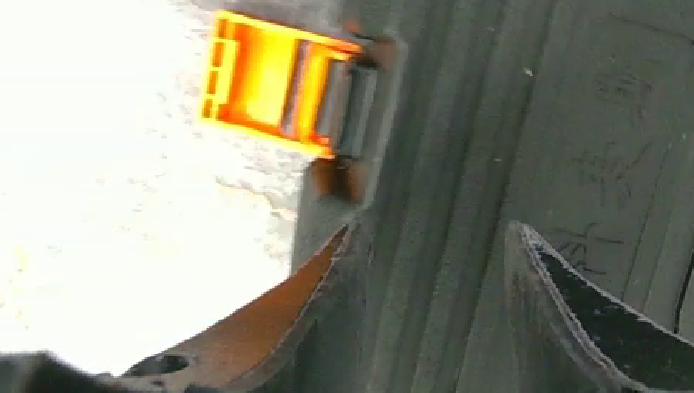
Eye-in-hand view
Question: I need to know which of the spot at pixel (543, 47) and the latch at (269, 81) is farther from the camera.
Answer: The latch at (269, 81).

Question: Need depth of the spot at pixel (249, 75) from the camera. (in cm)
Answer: About 21.8 centimeters.

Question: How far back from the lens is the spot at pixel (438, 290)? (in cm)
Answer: About 17.3 centimeters.

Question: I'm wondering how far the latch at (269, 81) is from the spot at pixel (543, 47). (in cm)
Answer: About 9.3 centimeters.

